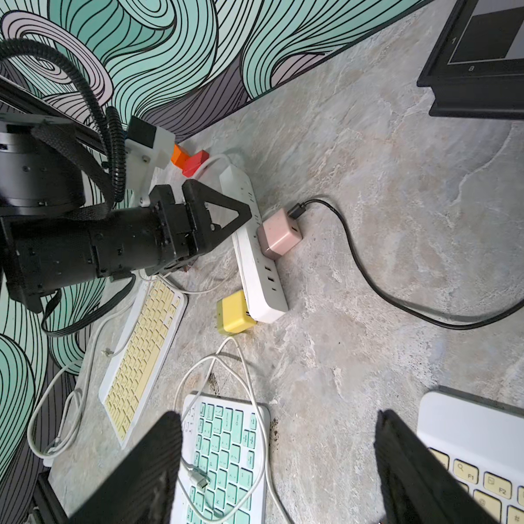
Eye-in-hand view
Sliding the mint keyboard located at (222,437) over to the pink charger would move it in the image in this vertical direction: up.
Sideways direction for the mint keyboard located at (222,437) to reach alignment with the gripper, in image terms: right.
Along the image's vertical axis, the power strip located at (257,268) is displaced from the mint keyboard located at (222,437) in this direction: up.
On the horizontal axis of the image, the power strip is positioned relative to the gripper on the left.
